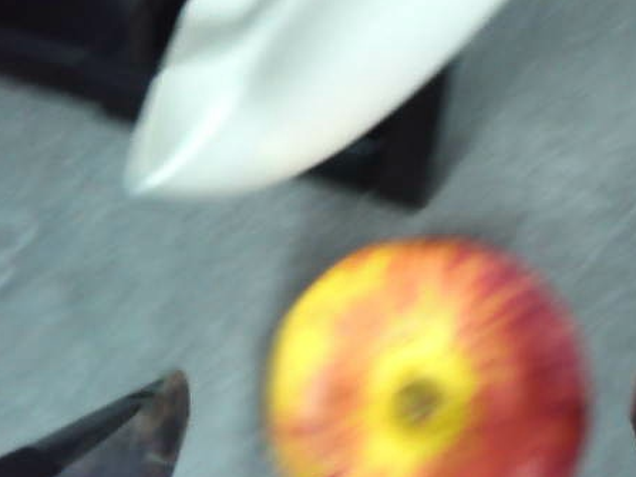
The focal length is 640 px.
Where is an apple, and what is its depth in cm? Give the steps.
Position in the image: (428, 388)
Edge pixels: (268, 399), (588, 399)
Size in pixels = 588 − 268 = 320 px
Actual size ≈ 6.9 cm
Distance = focal length × actual size / size in pixels = 640 × 6.9 / 320 = 13.8 cm
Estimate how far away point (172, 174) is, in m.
0.11
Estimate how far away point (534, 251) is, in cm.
21.1
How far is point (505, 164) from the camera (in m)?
0.22
